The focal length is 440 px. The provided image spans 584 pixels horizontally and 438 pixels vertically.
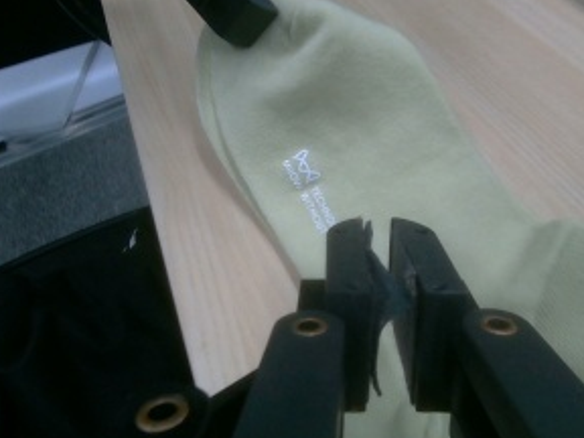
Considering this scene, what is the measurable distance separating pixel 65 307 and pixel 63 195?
101.1 centimetres

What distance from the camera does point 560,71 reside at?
18.4 cm

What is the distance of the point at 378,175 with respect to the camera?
0.556 ft

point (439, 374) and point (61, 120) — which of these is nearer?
point (439, 374)

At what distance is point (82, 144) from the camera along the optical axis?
1.26 m

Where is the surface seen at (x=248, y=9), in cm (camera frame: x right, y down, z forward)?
(-1.4, -7.2, 15.3)

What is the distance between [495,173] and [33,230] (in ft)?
3.90

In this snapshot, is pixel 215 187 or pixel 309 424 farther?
pixel 215 187

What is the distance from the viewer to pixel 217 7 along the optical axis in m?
0.16

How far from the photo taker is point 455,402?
0.07 metres

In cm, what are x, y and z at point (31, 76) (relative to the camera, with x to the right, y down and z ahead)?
(-75.9, -41.9, 137.1)

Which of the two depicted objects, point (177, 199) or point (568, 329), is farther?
point (177, 199)

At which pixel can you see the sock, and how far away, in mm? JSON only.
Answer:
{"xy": [333, 112], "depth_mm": 174}

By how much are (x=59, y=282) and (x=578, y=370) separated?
282mm

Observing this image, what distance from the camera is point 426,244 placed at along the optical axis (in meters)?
0.09

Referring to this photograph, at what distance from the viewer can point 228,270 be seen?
163mm

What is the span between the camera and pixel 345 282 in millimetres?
74

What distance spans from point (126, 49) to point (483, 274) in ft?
0.74
